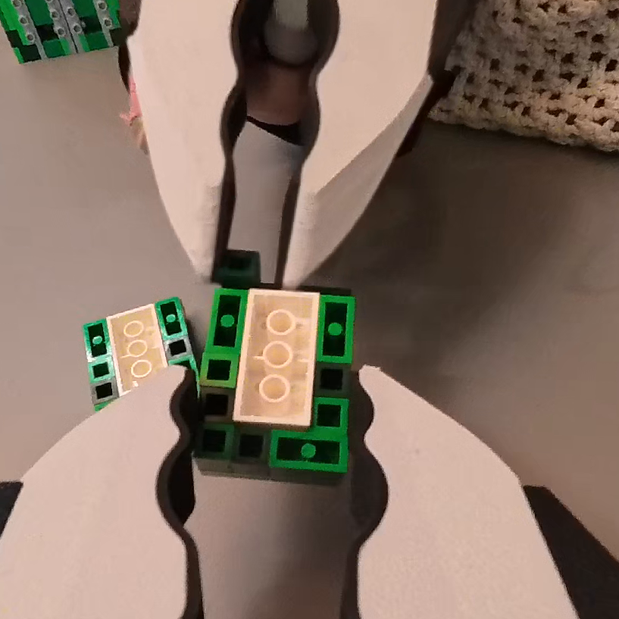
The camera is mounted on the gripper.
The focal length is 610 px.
Depth-wise, of the surface at 617,532 and the surface at 593,298, the nearer is the surface at 617,532.
Given the surface at 605,581 and the small dark green brick near 239,264, the farther one from the lens is the small dark green brick near 239,264.
Measured from the camera, the surface at 341,192 is 14.2 centimeters away.
Relative to the camera, the surface at 66,283 sits at a depth of 23.3 centimeters.
Comparing how far the surface at 267,329 and the surface at 114,118 are from the camera, the farther is the surface at 114,118.
